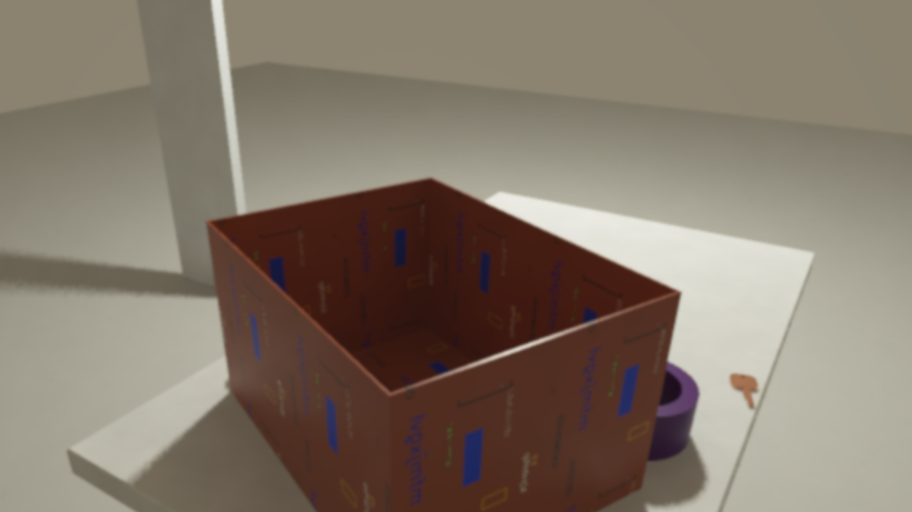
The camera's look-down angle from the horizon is 23 deg.
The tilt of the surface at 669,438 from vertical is 0 deg.
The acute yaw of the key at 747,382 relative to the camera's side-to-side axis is 79 deg.
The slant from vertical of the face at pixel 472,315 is 0 deg.
